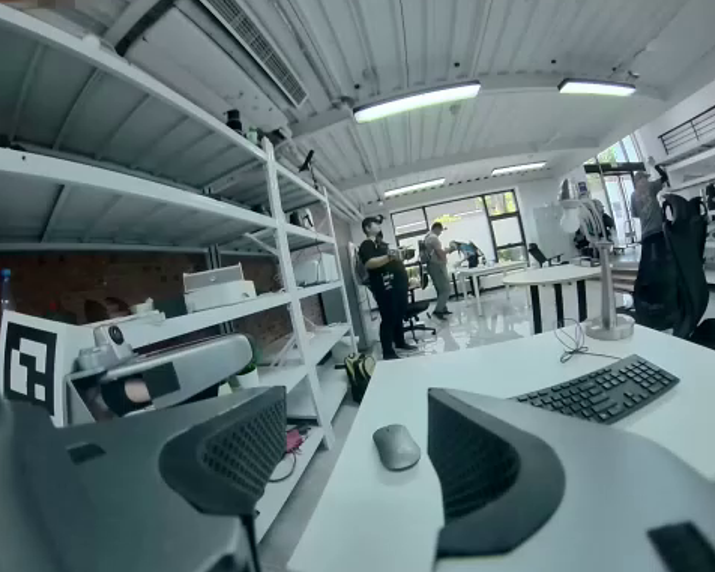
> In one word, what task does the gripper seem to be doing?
Grasping
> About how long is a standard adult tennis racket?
About 27 inches (69 cm)
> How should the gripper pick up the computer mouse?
Close the jaws gently on its two long sides and lift it straight up.
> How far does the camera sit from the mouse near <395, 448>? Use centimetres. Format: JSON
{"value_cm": 33.3}
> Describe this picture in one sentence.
A two-jawed gripper is held over a white desk with a mouse and keyboard, beside white metal shelves in a bright workspace where several people are standing.
